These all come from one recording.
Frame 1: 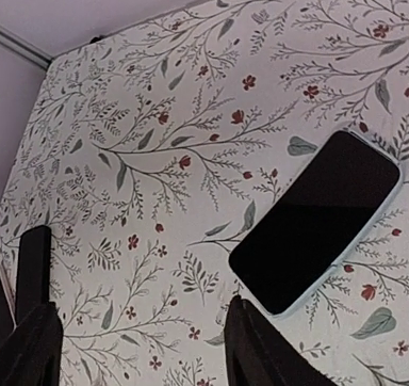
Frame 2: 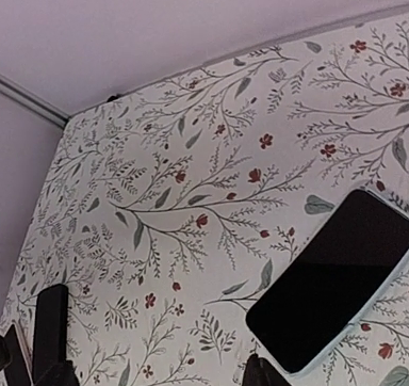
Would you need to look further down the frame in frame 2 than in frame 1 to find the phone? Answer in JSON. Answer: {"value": "yes"}
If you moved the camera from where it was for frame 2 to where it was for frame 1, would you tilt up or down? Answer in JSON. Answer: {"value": "down"}
